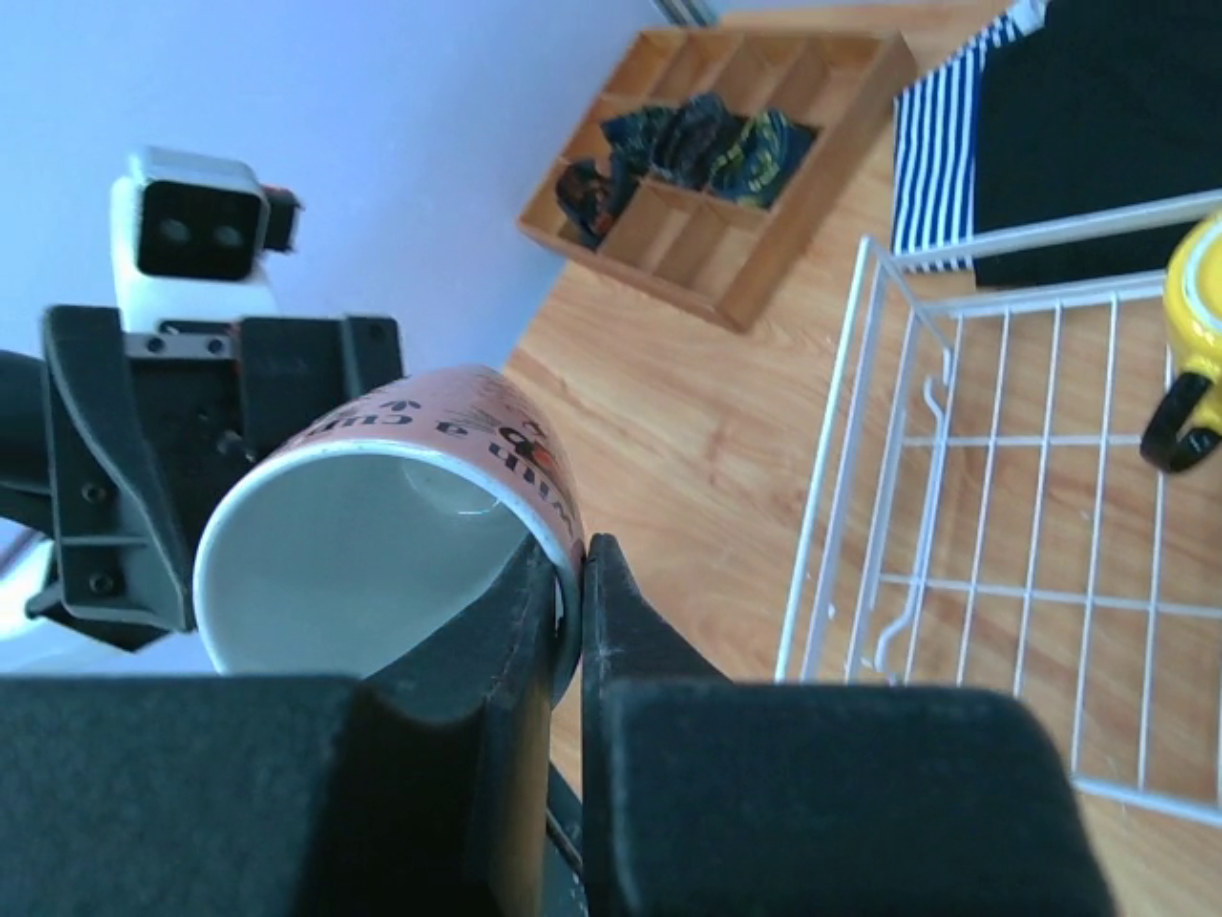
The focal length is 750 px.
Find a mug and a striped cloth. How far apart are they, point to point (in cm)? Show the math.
Mug: pixel (388, 514), depth ≈ 18.1 cm
Striped cloth: pixel (936, 109), depth ≈ 56.1 cm
Gap in the image plane ≈ 41.2 cm
Depth gap = 56.1 - 18.1 = 38.0 cm
Total distance = √(gap in the image plane² + depth gap²) = √(41.2² + 38.0²) = 56.0 cm
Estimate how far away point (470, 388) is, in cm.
15.8
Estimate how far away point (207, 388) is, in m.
0.28
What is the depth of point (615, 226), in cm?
71.5
